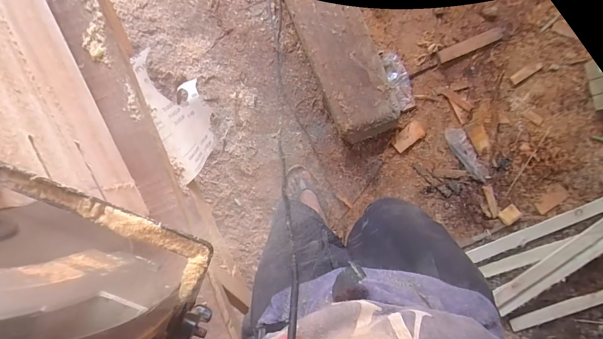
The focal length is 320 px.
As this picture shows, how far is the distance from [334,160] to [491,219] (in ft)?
2.077

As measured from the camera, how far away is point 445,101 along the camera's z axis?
121.6 cm

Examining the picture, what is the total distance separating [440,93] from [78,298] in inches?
50.65

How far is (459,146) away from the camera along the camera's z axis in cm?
121.4

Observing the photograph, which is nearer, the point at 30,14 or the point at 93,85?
the point at 30,14

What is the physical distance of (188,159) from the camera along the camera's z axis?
0.800 metres

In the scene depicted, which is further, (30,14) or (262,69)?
(262,69)

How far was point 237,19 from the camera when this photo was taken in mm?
1193

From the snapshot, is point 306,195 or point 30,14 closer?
point 30,14

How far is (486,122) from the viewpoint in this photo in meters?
1.214

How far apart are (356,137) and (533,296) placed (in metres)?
0.882

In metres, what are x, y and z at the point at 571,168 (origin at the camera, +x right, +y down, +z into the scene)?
(1.018, -0.005, 1.208)

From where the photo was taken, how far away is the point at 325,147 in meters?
1.215

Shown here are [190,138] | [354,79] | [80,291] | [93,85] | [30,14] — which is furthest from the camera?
[354,79]

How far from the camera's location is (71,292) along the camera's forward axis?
15.2cm

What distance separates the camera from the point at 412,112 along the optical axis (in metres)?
1.230

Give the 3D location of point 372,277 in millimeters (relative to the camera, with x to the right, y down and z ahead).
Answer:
(91, 139, 410)

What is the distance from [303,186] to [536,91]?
947 mm

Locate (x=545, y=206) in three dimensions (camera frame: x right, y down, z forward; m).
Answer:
(0.927, 0.142, 1.219)

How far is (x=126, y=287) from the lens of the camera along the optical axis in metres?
0.169

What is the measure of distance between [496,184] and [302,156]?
745 mm

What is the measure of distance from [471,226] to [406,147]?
392mm

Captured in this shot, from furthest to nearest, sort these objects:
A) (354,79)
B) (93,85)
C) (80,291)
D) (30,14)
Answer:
1. (354,79)
2. (93,85)
3. (30,14)
4. (80,291)
